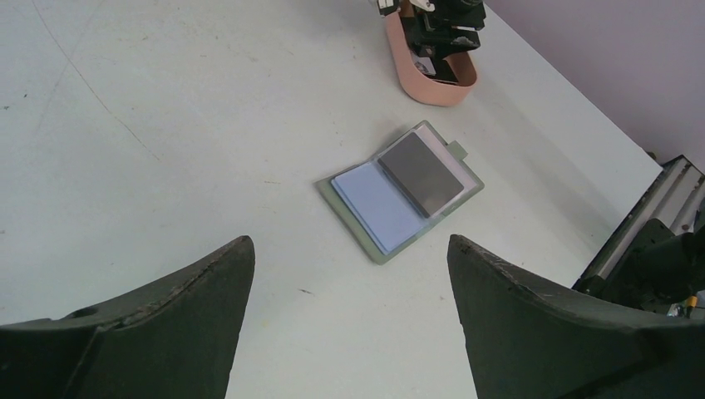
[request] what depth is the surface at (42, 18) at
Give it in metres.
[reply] About 0.370 metres from the camera.
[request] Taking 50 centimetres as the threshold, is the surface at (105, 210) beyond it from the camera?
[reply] no
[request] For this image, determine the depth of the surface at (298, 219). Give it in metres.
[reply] Around 0.345 metres.
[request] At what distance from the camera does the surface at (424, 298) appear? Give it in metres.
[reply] Around 0.344 metres.
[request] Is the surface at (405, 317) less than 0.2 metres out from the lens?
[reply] no
